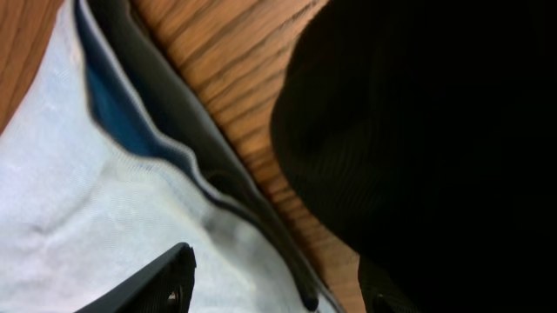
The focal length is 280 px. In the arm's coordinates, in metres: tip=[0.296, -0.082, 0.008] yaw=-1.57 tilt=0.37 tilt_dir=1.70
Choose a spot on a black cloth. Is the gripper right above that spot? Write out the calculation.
Black cloth: at (414, 125)
Where the gripper would land: (293, 222)
Offset right in the image ≈ 0.034 m
Offset up in the image ≈ 0.046 m
Image right, in the arm's axes = (cos(yaw), sin(yaw)) = (cos(-1.57), sin(-1.57)) = (0.001, -1.000)
Image up, in the arm's axes = (-sin(yaw), cos(yaw)) = (1.000, 0.001)
Move = offset right × image right + offset up × image up = 0.034 × (0.001, -1.000) + 0.046 × (1.000, 0.001) = (0.046, -0.034) m
Goal = tip + move = (0.296, -0.082) + (0.046, -0.034) = (0.342, -0.116) m
Length of the move = √(0.046² + (-0.034)²) = 0.057 m
Lined up (within 0.02 m)? 0.057 ≥ 0.02, so no
